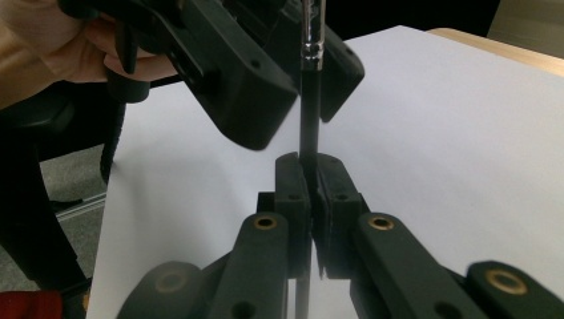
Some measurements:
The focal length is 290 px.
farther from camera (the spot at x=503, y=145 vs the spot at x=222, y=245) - The spot at x=503, y=145
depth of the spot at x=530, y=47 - 50.0 inches
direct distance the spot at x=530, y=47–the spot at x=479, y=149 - 57.5 inches
